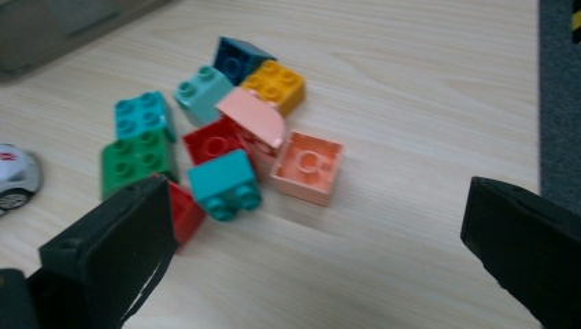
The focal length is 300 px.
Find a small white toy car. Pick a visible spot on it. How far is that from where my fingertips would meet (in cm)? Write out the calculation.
Where the fingertips would meet: pixel (313, 181), depth ≈ 11.2 cm
Small white toy car: pixel (15, 177), depth ≈ 17.8 cm
Ahead = object depth − fingertip depth = 17.8 − 11.2 = 6.6 cm
Right of the fingertips ≈ -17.4 cm
Down from the fingertips ≈ 0.1 cm
Straight-line distance = √(ahead² + right² + down²) = √(6.6² + (-17.4)² + 0.1²) = 18.6 cm
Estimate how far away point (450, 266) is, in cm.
15.4
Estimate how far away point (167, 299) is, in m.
0.156
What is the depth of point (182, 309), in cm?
15.3
